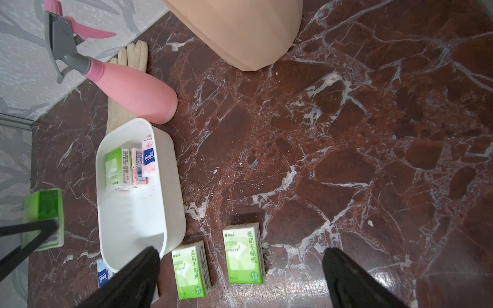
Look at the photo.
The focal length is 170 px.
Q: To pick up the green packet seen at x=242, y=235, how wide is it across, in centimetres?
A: Roughly 5.5 centimetres.
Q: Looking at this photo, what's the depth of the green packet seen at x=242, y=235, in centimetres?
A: Roughly 26.1 centimetres.
